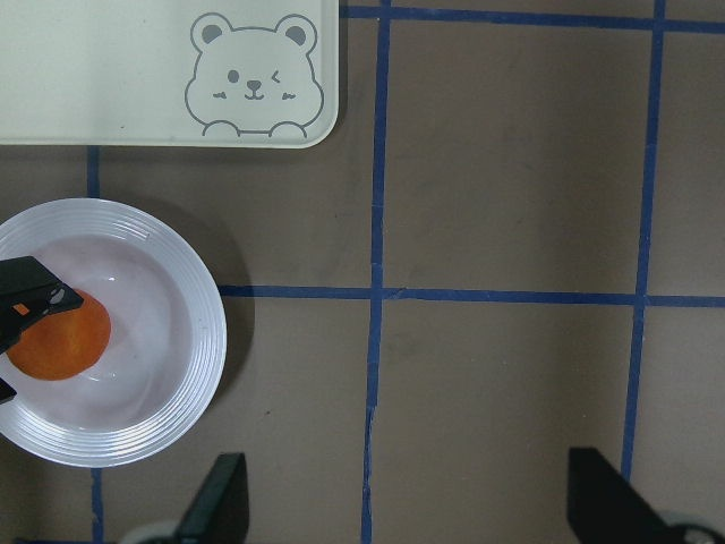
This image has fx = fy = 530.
**Question:** What's the approach-axis offset to the tray near (99, 73) from the fingertips?
**Answer:** 30.0 cm

**Question:** Approach-axis distance from fingertips to the white round plate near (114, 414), please.
**Answer:** 28.6 cm

**Question:** Compute the distance from the fingertips to the orange.
**Answer:** 33.7 cm

**Question:** How far apart sideways are the gripper tips and the tray near (99, 73), and in what direction?
**Answer:** left by 23.5 cm

**Question:** The tray near (99, 73): does the gripper go up or down in its camera picture to point straight at it?
**Answer:** up

